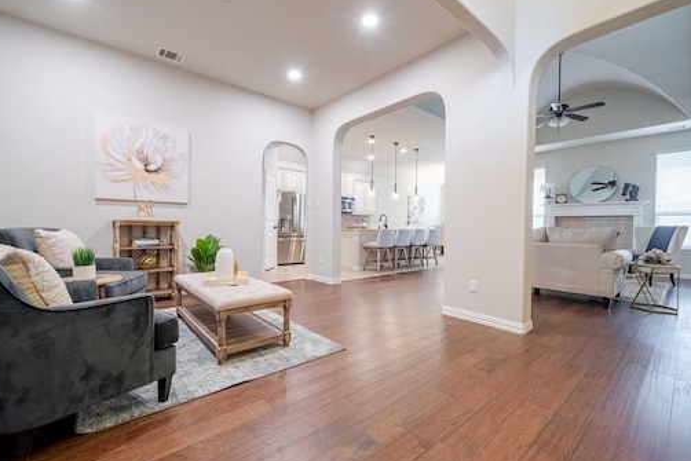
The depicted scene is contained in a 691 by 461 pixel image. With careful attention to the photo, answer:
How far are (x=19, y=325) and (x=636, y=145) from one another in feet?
29.7

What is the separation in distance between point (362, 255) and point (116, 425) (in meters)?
5.83

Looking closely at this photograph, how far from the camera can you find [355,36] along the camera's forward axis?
3466 millimetres

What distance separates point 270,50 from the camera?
3812 millimetres

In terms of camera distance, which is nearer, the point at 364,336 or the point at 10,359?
the point at 10,359

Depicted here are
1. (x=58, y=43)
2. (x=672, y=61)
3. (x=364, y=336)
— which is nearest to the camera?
(x=364, y=336)

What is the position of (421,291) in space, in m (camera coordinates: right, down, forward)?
(1.19, 0.94, 4.86)

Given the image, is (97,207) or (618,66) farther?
(618,66)

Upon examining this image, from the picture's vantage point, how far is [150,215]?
414cm

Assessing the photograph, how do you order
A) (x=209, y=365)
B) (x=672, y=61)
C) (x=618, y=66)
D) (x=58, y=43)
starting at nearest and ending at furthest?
(x=209, y=365) → (x=58, y=43) → (x=672, y=61) → (x=618, y=66)

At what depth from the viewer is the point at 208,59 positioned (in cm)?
409

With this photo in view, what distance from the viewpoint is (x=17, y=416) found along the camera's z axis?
126 centimetres

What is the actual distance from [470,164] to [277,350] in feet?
8.42

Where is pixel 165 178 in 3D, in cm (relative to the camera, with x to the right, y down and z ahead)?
(-234, -68, 423)

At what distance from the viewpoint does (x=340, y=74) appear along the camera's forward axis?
4.37 meters

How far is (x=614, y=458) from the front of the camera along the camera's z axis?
132 cm

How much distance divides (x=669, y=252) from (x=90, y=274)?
23.2ft

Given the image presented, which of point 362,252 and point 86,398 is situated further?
point 362,252

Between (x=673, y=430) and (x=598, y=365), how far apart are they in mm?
747

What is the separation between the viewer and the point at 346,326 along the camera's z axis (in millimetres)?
3081

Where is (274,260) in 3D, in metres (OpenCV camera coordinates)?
(-1.61, 0.70, 7.34)

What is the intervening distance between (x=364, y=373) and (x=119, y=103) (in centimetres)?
421

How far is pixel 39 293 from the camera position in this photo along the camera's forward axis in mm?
1481
